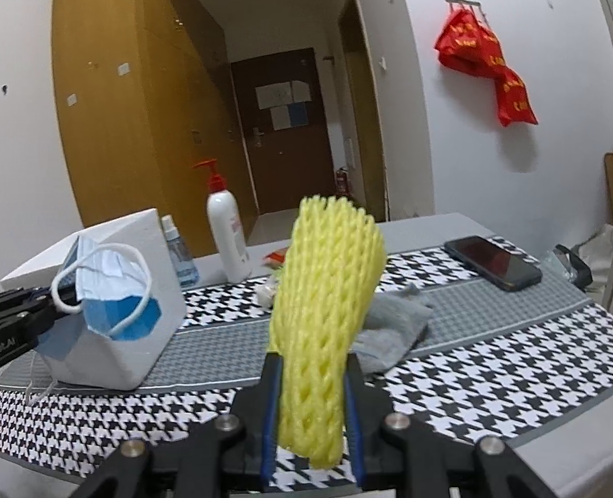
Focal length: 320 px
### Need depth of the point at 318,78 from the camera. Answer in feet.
11.5ft

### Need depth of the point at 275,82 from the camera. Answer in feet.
11.6ft

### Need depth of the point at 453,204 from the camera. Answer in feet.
4.6ft

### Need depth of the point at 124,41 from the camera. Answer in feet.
3.7ft

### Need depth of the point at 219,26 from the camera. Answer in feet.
9.7ft

